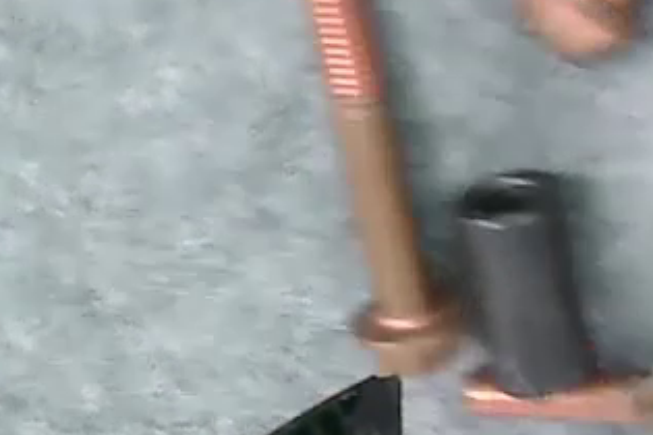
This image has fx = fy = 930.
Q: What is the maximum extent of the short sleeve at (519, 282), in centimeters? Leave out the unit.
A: 3.8
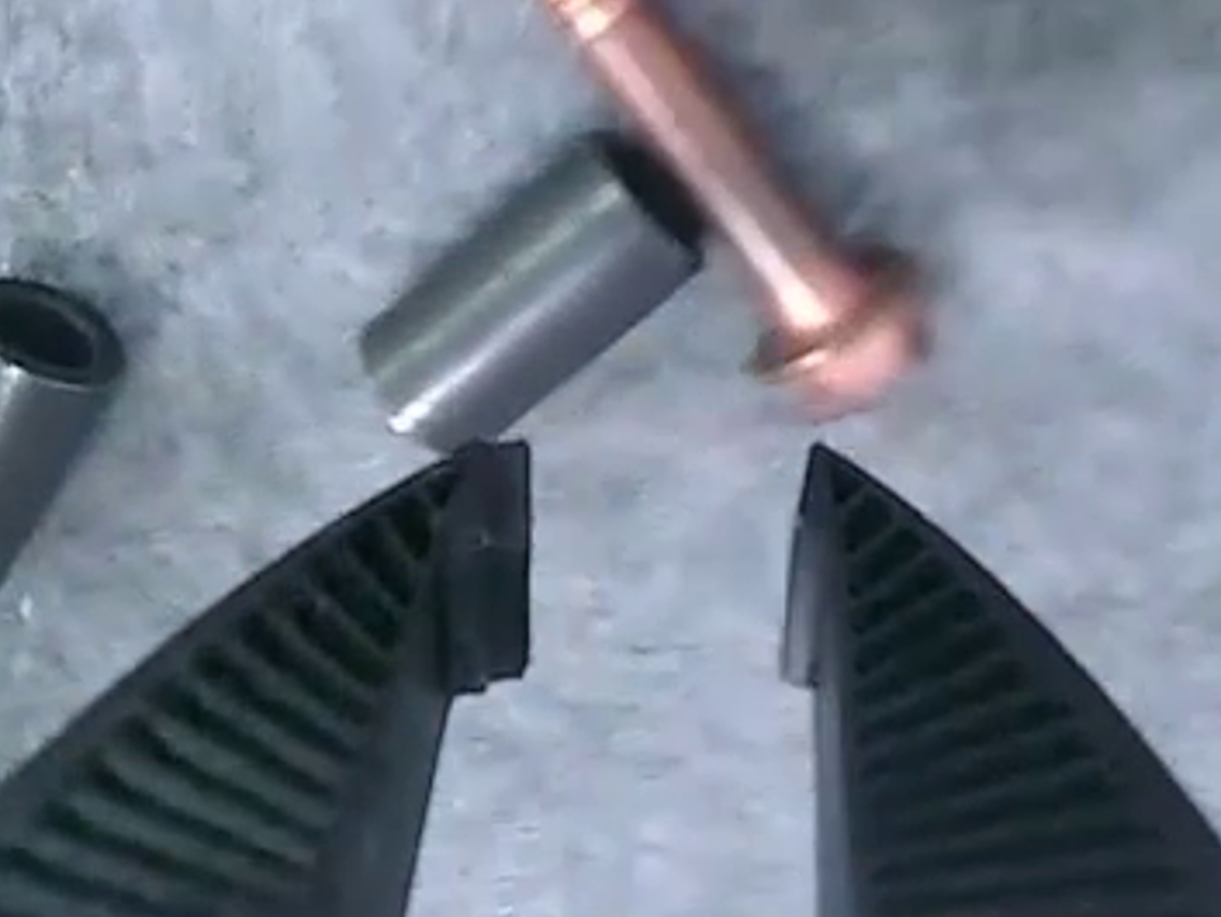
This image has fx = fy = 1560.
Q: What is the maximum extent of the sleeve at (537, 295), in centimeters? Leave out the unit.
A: 3.7
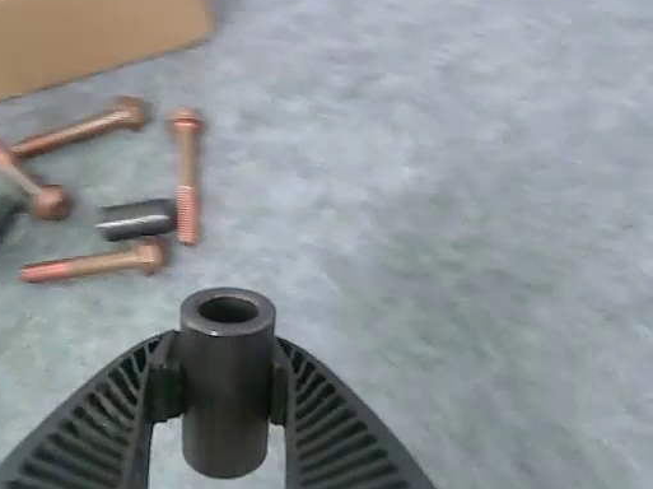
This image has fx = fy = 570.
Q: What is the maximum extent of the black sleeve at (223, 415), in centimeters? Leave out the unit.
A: 4.3
